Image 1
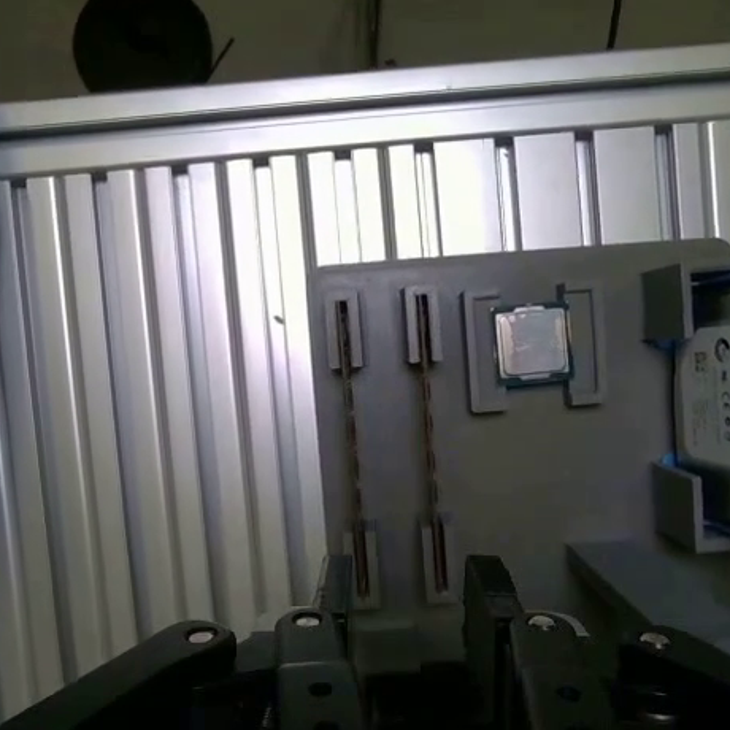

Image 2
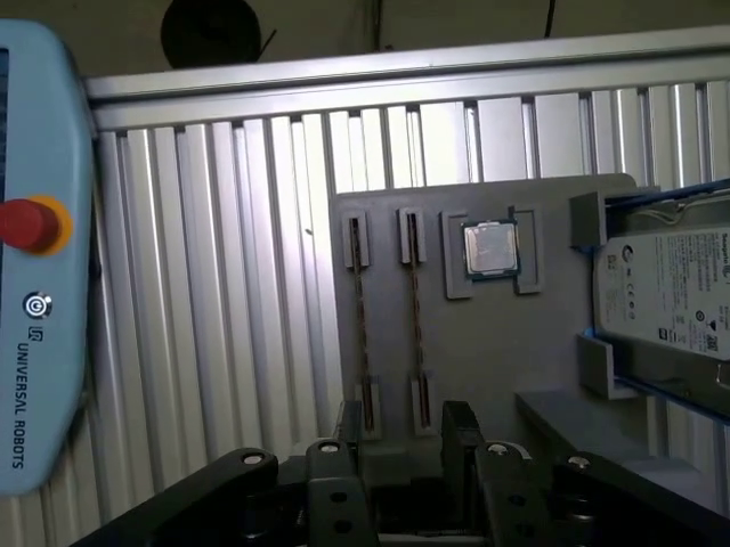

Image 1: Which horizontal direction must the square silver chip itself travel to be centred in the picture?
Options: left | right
left
